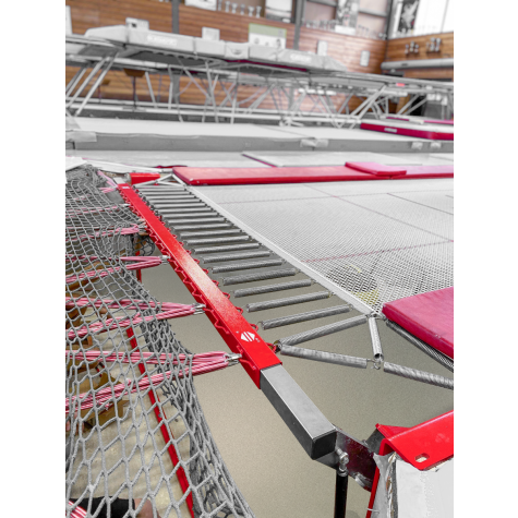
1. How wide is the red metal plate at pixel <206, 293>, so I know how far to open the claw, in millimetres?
About 106 millimetres across.
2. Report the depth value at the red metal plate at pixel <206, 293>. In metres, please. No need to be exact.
I'd say 2.47 metres.
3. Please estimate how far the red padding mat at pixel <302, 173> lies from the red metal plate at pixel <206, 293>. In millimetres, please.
They're about 2790 millimetres apart.
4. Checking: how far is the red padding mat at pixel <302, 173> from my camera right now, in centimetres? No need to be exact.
501 centimetres or so.
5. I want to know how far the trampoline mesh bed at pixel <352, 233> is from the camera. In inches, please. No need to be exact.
About 134 inches from the camera.
